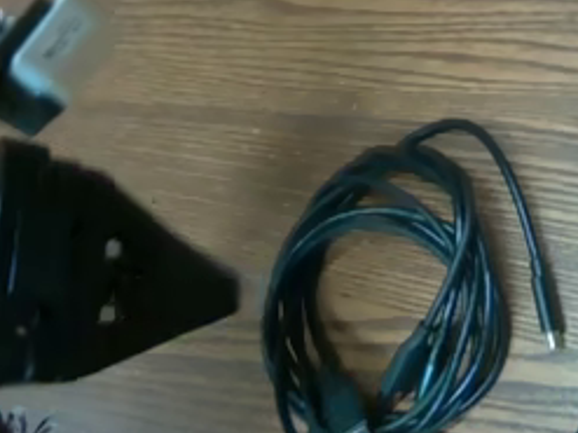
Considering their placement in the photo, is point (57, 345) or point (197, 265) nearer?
point (57, 345)

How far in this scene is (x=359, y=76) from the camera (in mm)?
386

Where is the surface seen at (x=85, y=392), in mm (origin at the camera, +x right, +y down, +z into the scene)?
(-117, 102, 474)

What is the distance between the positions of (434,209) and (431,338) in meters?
0.061

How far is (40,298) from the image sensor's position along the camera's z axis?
9.13 inches

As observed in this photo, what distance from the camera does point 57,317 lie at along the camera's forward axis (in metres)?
0.236

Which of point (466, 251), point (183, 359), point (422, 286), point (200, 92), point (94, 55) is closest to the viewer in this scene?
point (94, 55)

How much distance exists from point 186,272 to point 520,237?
0.139 meters

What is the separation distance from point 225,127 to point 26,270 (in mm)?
225

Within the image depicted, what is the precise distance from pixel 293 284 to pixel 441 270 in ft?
0.254

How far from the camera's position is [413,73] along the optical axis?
365mm

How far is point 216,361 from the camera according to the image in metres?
0.413

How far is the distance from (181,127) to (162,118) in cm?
1.9

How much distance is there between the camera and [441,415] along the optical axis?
31.4 cm

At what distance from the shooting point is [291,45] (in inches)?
16.54

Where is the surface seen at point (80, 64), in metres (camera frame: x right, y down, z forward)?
(-0.071, -0.053, 0.274)

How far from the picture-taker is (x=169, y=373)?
433 millimetres

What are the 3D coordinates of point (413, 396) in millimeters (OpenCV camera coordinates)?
(55, 78, 332)

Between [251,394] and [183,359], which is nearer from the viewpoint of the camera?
[251,394]

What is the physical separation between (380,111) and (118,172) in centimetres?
19.3

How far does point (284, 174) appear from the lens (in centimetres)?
40.7

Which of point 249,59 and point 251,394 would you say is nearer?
point 251,394

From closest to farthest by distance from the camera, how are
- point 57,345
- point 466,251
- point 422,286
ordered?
point 57,345 → point 466,251 → point 422,286
